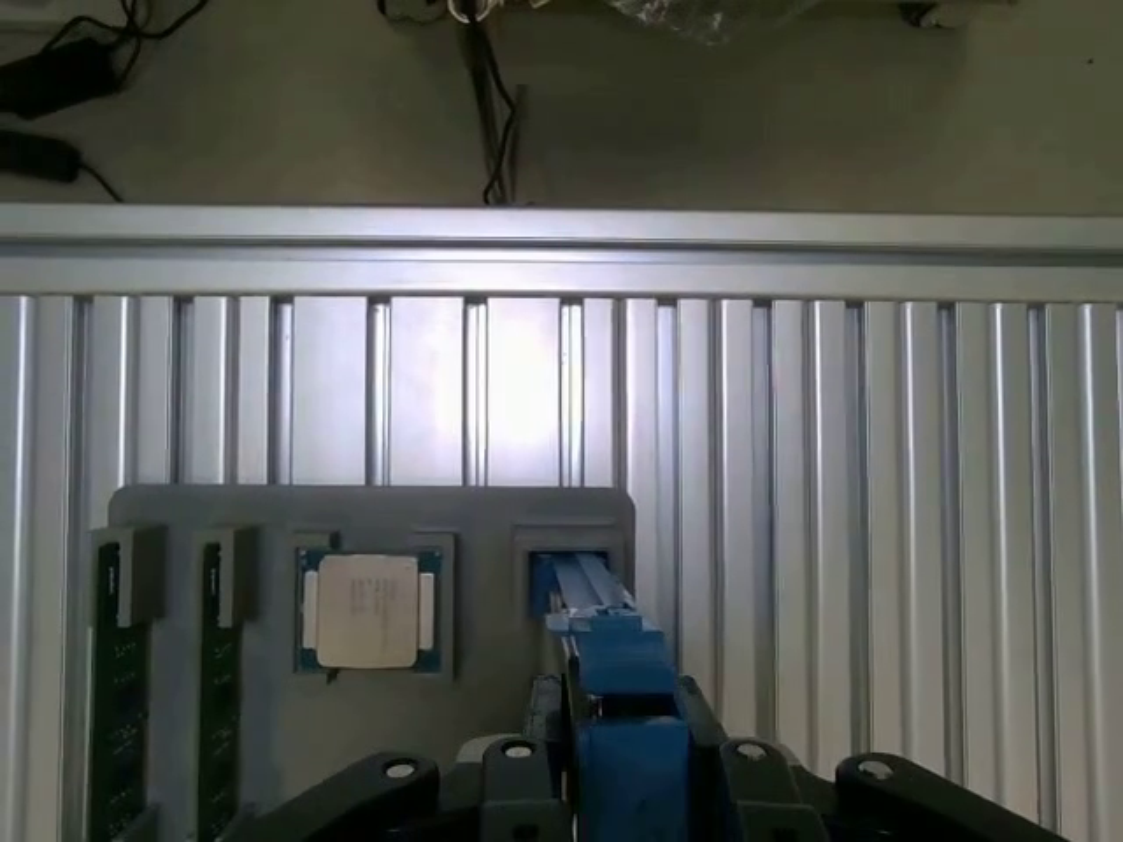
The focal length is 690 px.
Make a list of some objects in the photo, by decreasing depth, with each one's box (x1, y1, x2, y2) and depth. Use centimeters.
1. black power adapter: [0, 39, 121, 119], 109.7 cm
2. gray plastic tray: [111, 486, 633, 840], 26.8 cm
3. green RAM stick: [197, 530, 254, 842], 24.7 cm
4. green RAM stick: [88, 530, 163, 842], 24.5 cm

